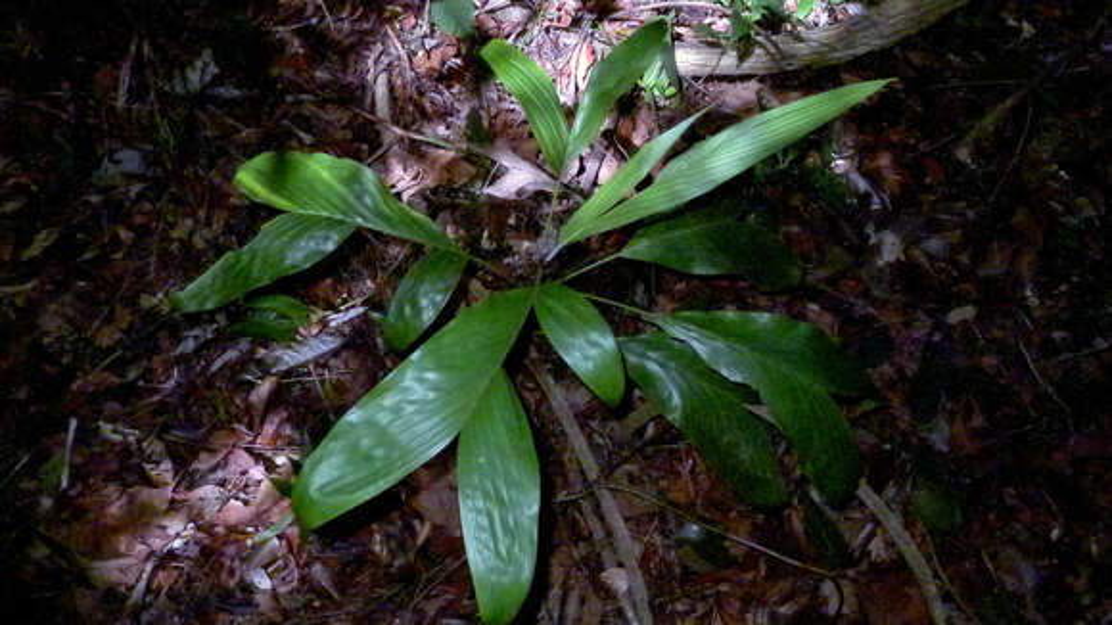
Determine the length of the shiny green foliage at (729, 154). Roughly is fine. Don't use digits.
Twenty-five centimetres

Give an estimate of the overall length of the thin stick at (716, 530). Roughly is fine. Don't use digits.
Twenty centimetres

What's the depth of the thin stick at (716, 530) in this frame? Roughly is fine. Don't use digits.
Sixty centimetres

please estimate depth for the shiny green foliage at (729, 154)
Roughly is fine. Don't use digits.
Fifty-four centimetres

